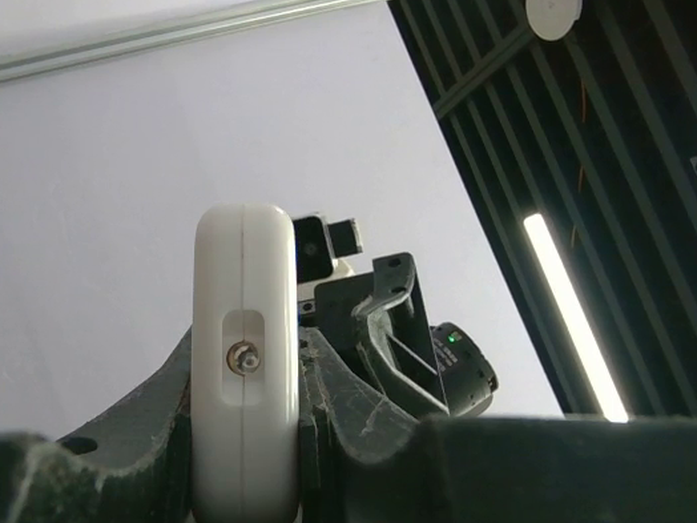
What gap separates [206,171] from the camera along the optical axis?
0.877 m

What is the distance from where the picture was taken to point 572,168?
2.489 m

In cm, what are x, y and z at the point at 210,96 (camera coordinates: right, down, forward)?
(-22.3, -26.6, 90.3)

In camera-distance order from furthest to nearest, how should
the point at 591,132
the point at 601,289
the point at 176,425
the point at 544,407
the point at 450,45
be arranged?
the point at 450,45 > the point at 601,289 > the point at 591,132 > the point at 544,407 > the point at 176,425

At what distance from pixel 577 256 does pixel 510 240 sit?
0.347 m

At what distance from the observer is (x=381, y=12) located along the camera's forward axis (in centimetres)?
104.7

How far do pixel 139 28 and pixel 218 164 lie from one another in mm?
243

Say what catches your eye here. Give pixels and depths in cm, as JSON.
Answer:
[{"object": "remote", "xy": [244, 385], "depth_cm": 8.5}]

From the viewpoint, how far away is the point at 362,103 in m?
0.996

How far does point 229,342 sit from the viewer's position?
0.285ft

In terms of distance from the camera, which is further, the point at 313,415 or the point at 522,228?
the point at 522,228

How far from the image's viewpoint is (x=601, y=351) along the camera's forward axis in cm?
256.0

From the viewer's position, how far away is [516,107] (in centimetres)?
265.2

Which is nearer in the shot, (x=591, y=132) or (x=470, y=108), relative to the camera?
(x=591, y=132)

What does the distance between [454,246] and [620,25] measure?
1529mm

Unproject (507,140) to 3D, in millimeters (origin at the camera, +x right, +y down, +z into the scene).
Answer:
(703, -547, 2715)

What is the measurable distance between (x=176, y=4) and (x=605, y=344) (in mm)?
2302

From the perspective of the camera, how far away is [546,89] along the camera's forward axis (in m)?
2.494
